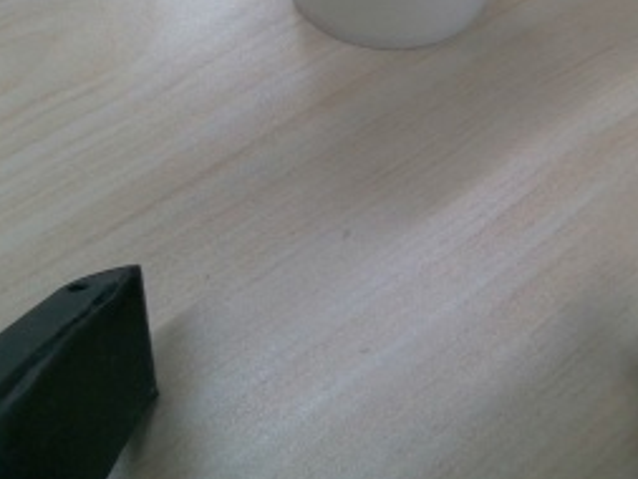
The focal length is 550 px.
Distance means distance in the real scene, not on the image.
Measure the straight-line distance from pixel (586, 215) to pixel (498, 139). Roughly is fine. 3 cm
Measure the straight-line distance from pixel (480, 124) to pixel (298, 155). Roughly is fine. 4 cm
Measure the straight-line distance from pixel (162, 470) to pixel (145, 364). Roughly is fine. 2 cm
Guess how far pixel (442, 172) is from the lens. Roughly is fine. 12 cm
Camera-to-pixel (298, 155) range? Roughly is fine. 12 cm
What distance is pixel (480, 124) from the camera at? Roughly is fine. 13 cm
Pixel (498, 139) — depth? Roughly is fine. 13 cm
